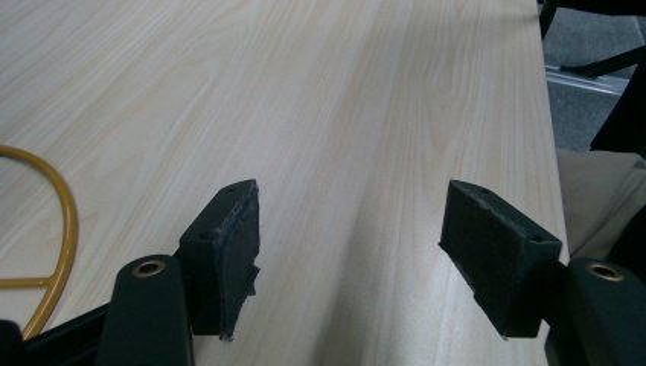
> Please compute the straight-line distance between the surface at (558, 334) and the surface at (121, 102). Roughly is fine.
25 cm
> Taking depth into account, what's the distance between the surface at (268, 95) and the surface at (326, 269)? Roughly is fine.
12 cm
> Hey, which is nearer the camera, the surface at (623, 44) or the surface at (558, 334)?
the surface at (558, 334)
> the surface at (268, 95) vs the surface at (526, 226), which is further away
the surface at (268, 95)
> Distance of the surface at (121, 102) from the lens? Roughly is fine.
21 cm
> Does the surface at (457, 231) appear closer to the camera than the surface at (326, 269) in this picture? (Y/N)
Y
